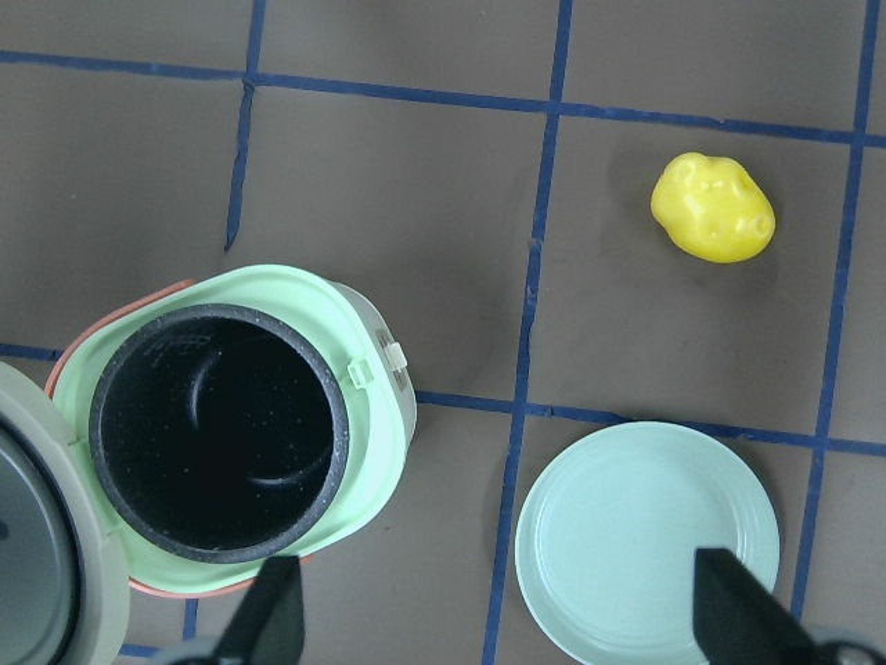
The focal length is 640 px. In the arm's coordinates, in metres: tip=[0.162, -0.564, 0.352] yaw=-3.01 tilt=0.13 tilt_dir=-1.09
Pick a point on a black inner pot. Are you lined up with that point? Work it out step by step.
Black inner pot: pixel (216, 431)
Spot straight below the gripper: (483, 416)
Error right in the picture ≈ -0.190 m
Error up in the picture ≈ -0.001 m
Picture right, in the arm's axes = (cos(yaw), sin(yaw)) = (cos(-3.01), sin(-3.01)) = (-0.991, -0.131)
Picture up, in the arm's axes = (-sin(yaw), cos(yaw)) = (0.131, -0.991)
Move = error right * picture right + error up * picture up = -0.190 * (-0.991, -0.131) + (-0.001) * (0.131, -0.991) = (0.188, 0.026) m
Target = tip + move = (0.162, -0.564) + (0.188, 0.026) = (0.350, -0.538) m
Length of the move = sqrt(0.188^2 + 0.026^2) = 0.190 m
Lined up (within 0.02 m)? 0.190 >= 0.02, so no
